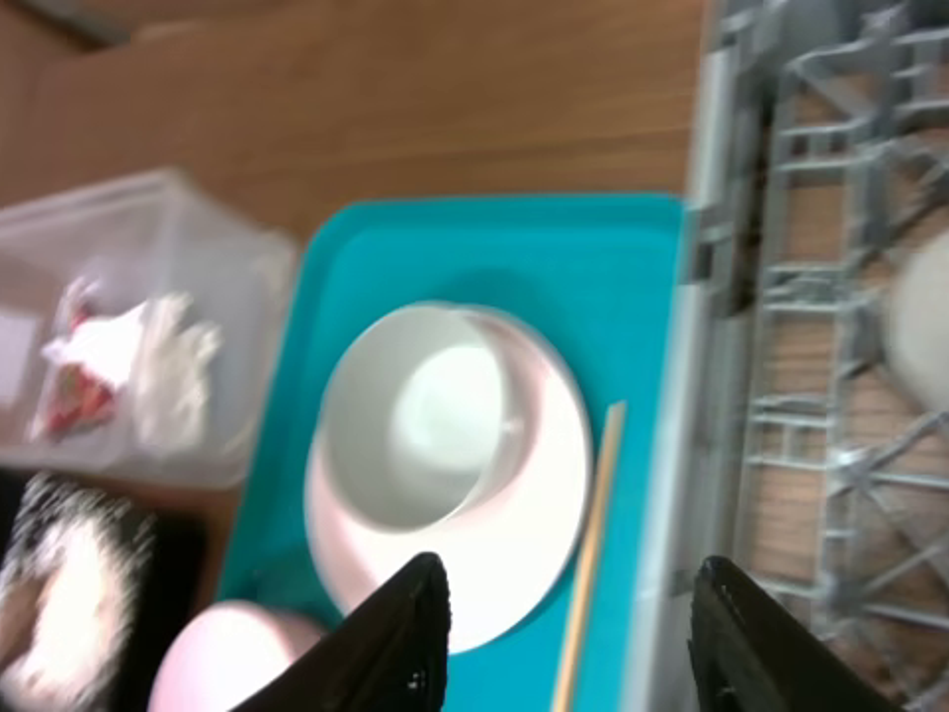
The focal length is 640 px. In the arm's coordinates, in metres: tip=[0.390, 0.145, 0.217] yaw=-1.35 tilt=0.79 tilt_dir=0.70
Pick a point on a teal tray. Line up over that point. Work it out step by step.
Teal tray: at (562, 258)
Spot straight below the gripper: (774, 544)
Gap right in the picture: about -0.109 m
Gap up in the picture: about 0.157 m
Picture right, in the arm's axes = (cos(yaw), sin(yaw)) = (cos(-1.35), sin(-1.35)) = (0.219, -0.976)
Picture up, in the arm's axes = (-sin(yaw), cos(yaw)) = (0.976, 0.219)
Move = gap right * picture right + gap up * picture up = -0.109 * (0.219, -0.976) + 0.157 * (0.976, 0.219) = (0.129, 0.141) m
New position = tip + move = (0.390, 0.145) + (0.129, 0.141) = (0.519, 0.286) m
Distance to move = sqrt(0.129^2 + 0.141^2) = 0.191 m
Lined up before moving (within 0.02 m)? 0.191 >= 0.02, so no
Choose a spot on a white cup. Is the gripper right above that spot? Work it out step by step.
White cup: at (422, 418)
Spot straight below the gripper: (774, 544)
Gap right in the picture: about -0.199 m
Gap up in the picture: about 0.068 m
Picture right, in the arm's axes = (cos(yaw), sin(yaw)) = (cos(-1.35), sin(-1.35)) = (0.219, -0.976)
Picture up, in the arm's axes = (-sin(yaw), cos(yaw)) = (0.976, 0.219)
Move = gap right * picture right + gap up * picture up = -0.199 * (0.219, -0.976) + 0.068 * (0.976, 0.219) = (0.023, 0.209) m
New position = tip + move = (0.390, 0.145) + (0.023, 0.209) = (0.413, 0.354) m
Distance to move = sqrt(0.023^2 + 0.209^2) = 0.210 m
Lined up (within 0.02 m)? 0.210 >= 0.02, so no
